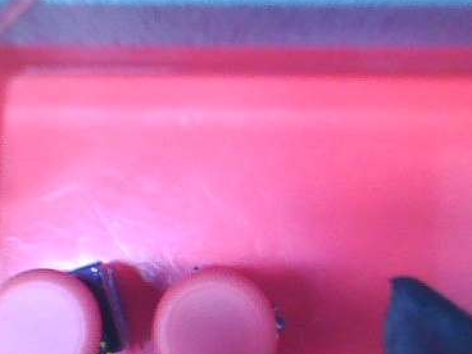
How far should the end effector advance along its axis to be level with the red tray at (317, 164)?
Options: 156 mm | 450 mm | 222 mm | 316 mm
Answer: 156 mm
In gripper-forward terms, how far away is the red button at (41, 323) from the tips?
Options: 67 mm | 97 mm | 139 mm
Answer: 67 mm
Left/right offset of the red tray with respect to the end effector?
Options: 56 mm to the left | 56 mm to the right
Answer: 56 mm to the right
What's the left-right separation from the fingertips to the red button at (41, 323)?
Options: 45 mm to the right | 45 mm to the left
Answer: 45 mm to the left
